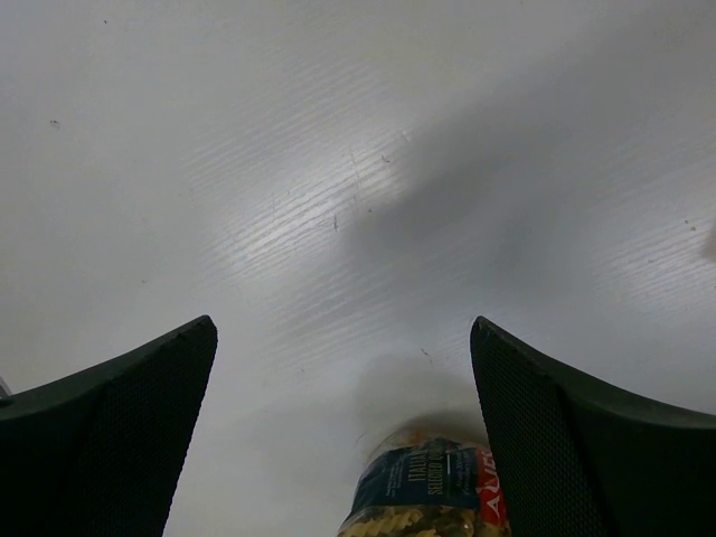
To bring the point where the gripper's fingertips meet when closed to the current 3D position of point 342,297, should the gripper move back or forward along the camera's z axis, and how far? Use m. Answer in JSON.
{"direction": "forward", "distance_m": 0.136}

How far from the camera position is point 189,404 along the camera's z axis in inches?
4.98

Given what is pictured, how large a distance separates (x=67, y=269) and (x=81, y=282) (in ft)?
0.04

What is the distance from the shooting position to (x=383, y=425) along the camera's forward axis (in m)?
0.30

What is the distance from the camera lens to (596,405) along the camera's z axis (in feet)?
0.24

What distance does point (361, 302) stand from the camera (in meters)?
0.28

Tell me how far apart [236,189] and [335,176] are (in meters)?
0.06

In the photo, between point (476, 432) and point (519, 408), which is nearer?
point (519, 408)

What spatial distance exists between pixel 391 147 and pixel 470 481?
0.19 meters

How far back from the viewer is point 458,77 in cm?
24.7

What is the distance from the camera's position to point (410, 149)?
0.26m

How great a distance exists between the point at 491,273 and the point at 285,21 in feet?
0.63

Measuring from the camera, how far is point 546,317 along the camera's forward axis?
0.896ft

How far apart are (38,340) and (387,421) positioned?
0.26 metres

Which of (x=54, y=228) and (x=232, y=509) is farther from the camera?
(x=232, y=509)

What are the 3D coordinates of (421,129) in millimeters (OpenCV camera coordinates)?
(37, -84, 256)

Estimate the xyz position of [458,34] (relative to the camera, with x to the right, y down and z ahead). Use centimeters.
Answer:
(5.5, -13.2, 24.2)

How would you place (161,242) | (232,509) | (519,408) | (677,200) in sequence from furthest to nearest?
1. (232,509)
2. (161,242)
3. (677,200)
4. (519,408)

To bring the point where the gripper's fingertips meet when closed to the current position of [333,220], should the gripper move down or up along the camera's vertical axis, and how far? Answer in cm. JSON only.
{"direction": "up", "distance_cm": 4.9}

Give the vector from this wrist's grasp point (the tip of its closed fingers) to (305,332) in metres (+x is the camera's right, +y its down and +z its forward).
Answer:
(-0.029, 0.024, 0.145)

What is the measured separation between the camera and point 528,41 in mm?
239

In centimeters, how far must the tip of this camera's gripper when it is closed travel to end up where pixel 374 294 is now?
13.4

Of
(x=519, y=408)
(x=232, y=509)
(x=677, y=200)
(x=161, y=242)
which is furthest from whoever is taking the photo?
(x=232, y=509)

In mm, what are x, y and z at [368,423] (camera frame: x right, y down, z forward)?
(7, 105, 305)

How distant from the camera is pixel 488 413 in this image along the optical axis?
122mm

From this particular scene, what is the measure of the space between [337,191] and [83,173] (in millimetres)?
169

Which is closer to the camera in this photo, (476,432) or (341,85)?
(341,85)
